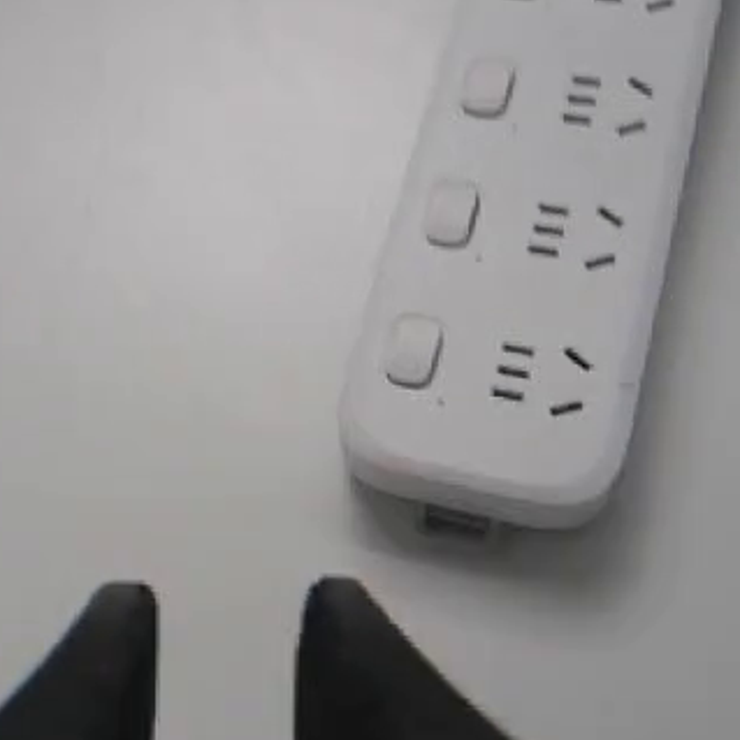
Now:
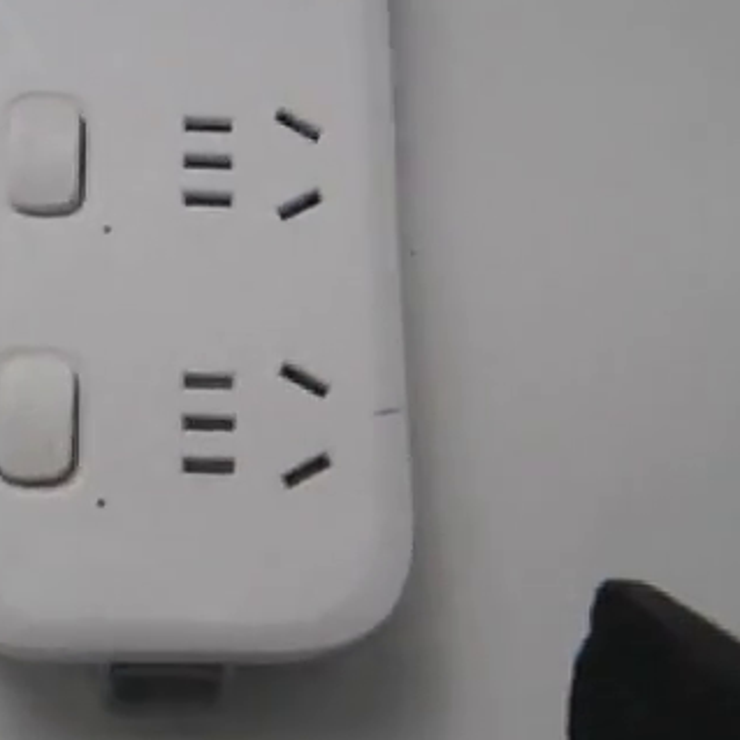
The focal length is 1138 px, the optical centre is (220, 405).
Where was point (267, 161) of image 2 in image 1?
[586, 235]
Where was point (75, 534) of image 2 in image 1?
[423, 415]
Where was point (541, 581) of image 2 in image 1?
[721, 530]
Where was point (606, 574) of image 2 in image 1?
out of view
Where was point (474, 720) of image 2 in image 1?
[652, 601]
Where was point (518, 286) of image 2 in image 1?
out of view
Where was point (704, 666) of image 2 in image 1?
on the gripper
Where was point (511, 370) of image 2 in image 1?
[733, 398]
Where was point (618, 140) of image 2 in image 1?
out of view
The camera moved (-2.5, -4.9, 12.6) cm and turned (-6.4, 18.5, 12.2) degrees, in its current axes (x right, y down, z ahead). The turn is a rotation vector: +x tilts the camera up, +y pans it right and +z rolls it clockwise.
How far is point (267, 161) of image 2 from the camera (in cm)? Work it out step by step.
In image 1: (586, 235)
Lens distortion: small
Corrected for the turn = (586, 235) rotated by (6.4, -18.5, -12.2) degrees = (157, 78)
Parallax in x = 157 - 267 = -110 px
Pixels from centre = 157 - 220 = -63 px
Depth = (focal length * move right - pixels from centre * move ahead) / parallax = (1138 * (-2.5) - (-63) * 12.6) / (-110) = (-2845 - (-793.8)) / (-110) = -2051.2 / (-110) = 18.6 cm
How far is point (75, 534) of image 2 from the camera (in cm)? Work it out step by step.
In image 1: (423, 415)
Lens distortion: small
Corrected for the turn = (423, 415) rotated by (6.4, -18.5, -12.2) degrees = (39, 284)
Parallax in y = 284 - 534 = -250 px
Pixels from centre = 284 - 405 = -121 px
Depth = (focal length * move down - pixels from centre * move ahead) / parallax = (1138 * (-4.9) - (-121) * 12.6) / (-250) = (-5576.2 - (-1524.6)) / (-250) = -4051.6 / (-250) = 16.2 cm
